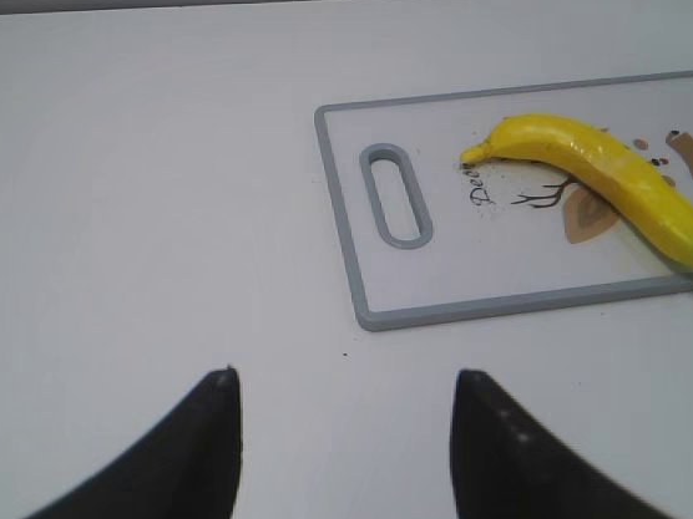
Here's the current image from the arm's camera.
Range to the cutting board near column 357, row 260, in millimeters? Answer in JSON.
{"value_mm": 422}
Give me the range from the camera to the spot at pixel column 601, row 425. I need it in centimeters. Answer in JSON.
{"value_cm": 36.0}
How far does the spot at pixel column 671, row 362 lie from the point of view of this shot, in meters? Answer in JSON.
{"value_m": 0.388}
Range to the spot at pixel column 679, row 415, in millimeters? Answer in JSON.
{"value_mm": 366}
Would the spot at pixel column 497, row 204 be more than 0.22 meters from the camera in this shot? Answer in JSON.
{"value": true}
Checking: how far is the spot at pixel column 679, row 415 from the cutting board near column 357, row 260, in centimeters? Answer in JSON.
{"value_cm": 21.6}
